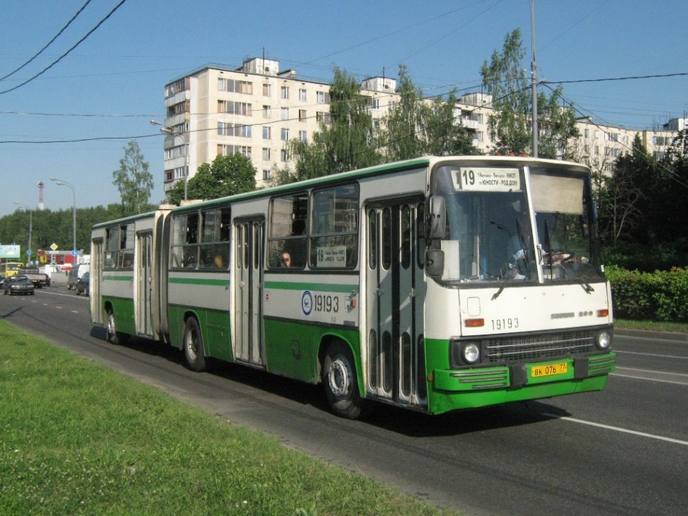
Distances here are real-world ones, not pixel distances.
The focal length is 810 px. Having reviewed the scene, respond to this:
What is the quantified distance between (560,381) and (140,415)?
456 centimetres

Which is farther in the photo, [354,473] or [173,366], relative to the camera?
[173,366]

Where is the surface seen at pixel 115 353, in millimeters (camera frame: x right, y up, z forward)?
(-4986, -2091, 17607)

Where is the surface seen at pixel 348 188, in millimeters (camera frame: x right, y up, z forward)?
(48, 839, 9727)

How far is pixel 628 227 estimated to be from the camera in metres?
44.5

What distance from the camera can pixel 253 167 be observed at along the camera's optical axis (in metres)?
75.1

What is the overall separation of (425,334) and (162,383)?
6.39m

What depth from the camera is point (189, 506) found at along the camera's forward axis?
219 inches

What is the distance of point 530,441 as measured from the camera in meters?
8.31

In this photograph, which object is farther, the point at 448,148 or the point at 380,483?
the point at 448,148

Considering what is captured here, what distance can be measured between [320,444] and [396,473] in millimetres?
1436

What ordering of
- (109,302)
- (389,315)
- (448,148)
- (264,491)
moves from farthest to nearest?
1. (448,148)
2. (109,302)
3. (389,315)
4. (264,491)

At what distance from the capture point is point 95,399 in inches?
395

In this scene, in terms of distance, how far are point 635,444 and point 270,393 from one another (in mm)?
5630

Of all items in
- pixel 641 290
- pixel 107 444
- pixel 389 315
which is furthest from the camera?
pixel 641 290

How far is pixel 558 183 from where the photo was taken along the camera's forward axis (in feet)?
29.0

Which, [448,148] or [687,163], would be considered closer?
[687,163]

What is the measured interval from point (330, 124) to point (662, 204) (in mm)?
26813

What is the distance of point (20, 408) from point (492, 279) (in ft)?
18.1

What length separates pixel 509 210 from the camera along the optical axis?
8.37 m

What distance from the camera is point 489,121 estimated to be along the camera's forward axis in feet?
155

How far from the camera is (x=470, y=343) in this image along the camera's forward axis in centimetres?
790

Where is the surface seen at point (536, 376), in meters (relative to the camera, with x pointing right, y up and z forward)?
(1.95, -1.20, 8.17)
